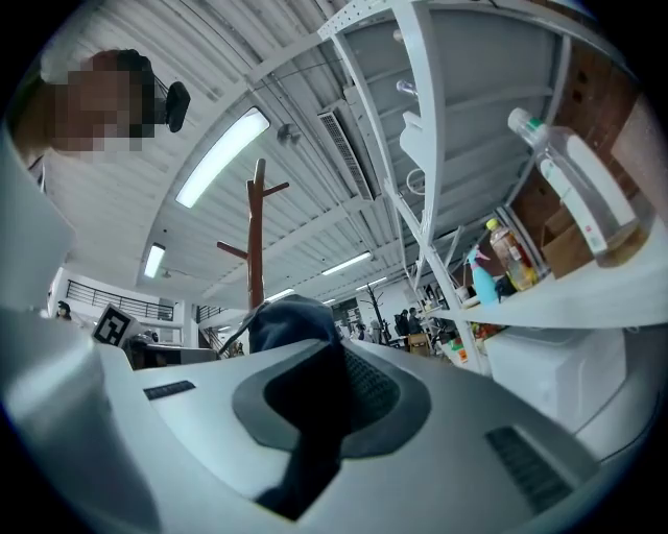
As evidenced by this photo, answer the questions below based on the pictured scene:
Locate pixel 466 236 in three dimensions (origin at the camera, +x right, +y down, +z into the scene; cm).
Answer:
(93.9, -18.5, 91.6)

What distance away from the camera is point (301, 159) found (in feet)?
5.213

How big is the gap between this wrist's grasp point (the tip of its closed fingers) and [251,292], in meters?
0.241

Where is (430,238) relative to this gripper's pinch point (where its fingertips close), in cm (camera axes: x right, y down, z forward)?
(49.2, -17.3, 60.4)

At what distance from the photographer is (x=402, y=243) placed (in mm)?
1659

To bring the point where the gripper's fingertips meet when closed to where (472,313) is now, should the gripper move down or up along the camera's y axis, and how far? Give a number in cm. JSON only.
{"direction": "down", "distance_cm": 14.1}

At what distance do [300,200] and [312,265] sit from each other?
6.689ft

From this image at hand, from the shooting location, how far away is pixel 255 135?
0.920m

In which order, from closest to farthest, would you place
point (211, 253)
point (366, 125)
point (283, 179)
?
point (366, 125)
point (283, 179)
point (211, 253)

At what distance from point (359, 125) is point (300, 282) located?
166.12 inches

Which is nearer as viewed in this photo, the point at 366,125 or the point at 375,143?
the point at 366,125

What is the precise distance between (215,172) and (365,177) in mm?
1588

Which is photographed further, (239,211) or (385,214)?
(385,214)

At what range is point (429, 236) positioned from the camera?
68.5 centimetres

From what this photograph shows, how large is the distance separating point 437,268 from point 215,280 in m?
4.472

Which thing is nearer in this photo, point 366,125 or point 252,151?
point 366,125

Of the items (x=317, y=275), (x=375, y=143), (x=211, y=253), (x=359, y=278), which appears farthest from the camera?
(x=359, y=278)

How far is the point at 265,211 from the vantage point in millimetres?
2130

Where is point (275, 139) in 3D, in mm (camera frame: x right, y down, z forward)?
(-598, -1259, 1312)

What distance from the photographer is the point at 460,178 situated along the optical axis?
40.6cm

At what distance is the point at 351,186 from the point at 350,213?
407 mm

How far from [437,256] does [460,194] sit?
35.6 cm

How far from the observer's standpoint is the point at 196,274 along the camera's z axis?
9.856 ft

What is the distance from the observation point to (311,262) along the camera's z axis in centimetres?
379.9

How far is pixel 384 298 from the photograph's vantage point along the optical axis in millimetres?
5281

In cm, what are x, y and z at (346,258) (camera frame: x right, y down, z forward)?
(32.1, -10.7, 403.7)

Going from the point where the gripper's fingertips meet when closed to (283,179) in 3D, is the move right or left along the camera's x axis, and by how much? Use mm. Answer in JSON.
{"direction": "left", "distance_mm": 614}
